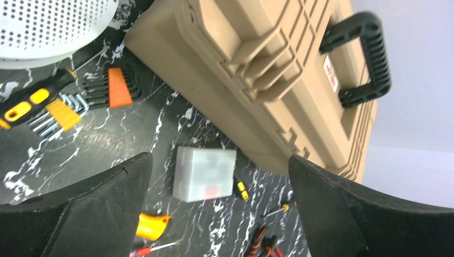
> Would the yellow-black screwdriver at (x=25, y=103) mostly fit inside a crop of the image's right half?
no
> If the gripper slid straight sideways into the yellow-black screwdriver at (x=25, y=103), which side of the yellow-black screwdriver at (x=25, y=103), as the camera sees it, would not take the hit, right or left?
left
